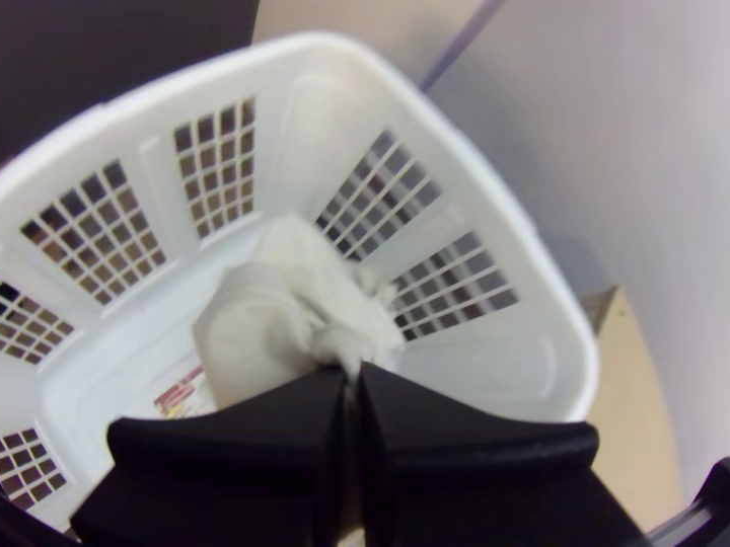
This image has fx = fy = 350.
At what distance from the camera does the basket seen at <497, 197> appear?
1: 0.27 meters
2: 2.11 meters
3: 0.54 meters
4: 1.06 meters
1
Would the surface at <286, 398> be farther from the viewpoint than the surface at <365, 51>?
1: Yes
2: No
2
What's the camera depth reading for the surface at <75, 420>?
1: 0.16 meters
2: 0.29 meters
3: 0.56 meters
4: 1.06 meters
2
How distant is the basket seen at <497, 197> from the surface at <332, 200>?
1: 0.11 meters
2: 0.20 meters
2
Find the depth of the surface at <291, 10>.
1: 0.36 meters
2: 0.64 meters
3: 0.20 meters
2
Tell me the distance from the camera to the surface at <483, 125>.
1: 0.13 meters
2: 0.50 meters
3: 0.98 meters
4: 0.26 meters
2
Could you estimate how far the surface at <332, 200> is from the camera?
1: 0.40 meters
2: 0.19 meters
1
